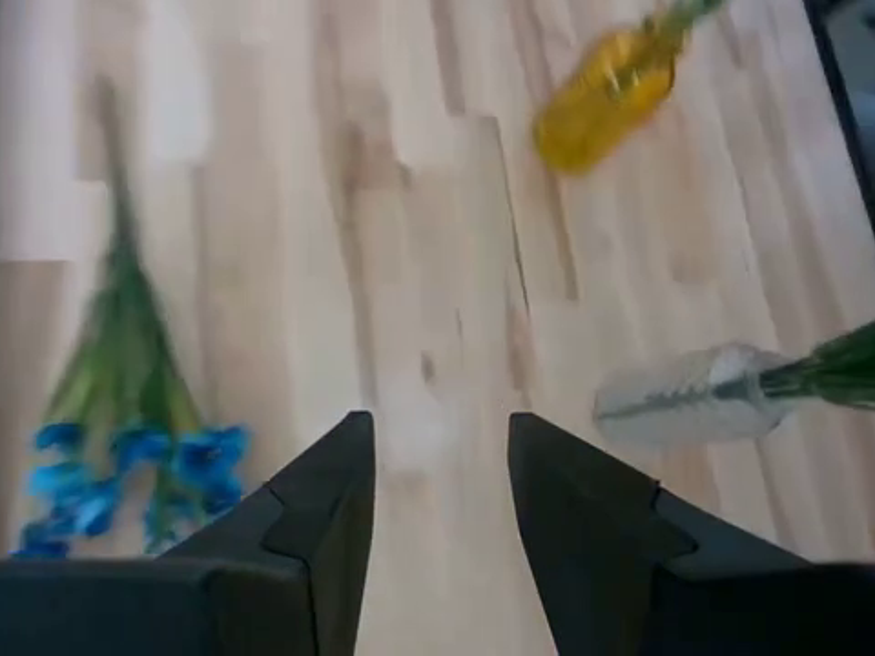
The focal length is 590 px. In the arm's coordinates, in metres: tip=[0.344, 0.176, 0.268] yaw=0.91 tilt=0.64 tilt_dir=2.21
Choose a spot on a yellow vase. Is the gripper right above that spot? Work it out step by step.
Yellow vase: at (611, 97)
Spot straight below the gripper: (325, 476)
Gap right in the picture ~ 0.182 m
Gap up in the picture ~ 0.249 m
Picture right, in the arm's axes = (cos(yaw), sin(yaw)) = (cos(0.91), sin(0.91)) = (0.614, 0.790)
Picture up, in the arm's axes = (-sin(yaw), cos(yaw)) = (-0.790, 0.614)
Move = gap right * picture right + gap up * picture up = 0.182 * (0.614, 0.790) + 0.249 * (-0.790, 0.614) = (-0.085, 0.297) m
Goal = tip + move = (0.344, 0.176) + (-0.085, 0.297) = (0.259, 0.473) m
Length of the move = sqrt((-0.085)**2 + 0.297**2) = 0.309 m
Lined up (within 0.02 m)? 0.309 >= 0.02, so no
